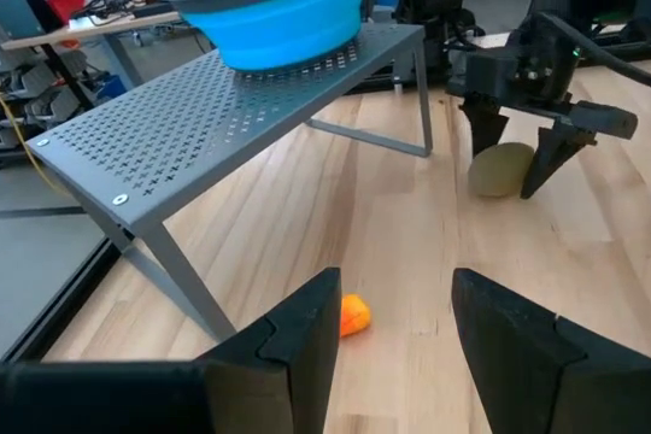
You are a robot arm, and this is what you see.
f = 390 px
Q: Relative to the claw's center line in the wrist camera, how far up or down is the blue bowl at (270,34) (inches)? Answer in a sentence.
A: The up/down move of the end effector in its own frame that lines it up with the blue bowl is 3.5 inches up.
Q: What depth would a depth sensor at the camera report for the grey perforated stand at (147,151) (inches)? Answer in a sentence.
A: The image puts the grey perforated stand at a depth of 11.5 inches.
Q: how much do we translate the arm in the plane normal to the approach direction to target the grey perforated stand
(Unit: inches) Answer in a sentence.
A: The end effector points straight at the grey perforated stand after shifting 6.8 inches left and 0.2 inches up.
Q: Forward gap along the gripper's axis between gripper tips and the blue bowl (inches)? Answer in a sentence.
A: Looking down the gripper's axis, the fingertips are behind the blue bowl by 9.9 inches.
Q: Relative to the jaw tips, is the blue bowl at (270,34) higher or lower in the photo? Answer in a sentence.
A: The blue bowl at (270,34) is higher in the photo.
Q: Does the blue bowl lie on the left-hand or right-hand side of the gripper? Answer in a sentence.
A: In this image, the blue bowl sits on the gripper's left.
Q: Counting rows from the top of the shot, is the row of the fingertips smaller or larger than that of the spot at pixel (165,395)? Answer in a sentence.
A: The row number is smaller for the fingertips.
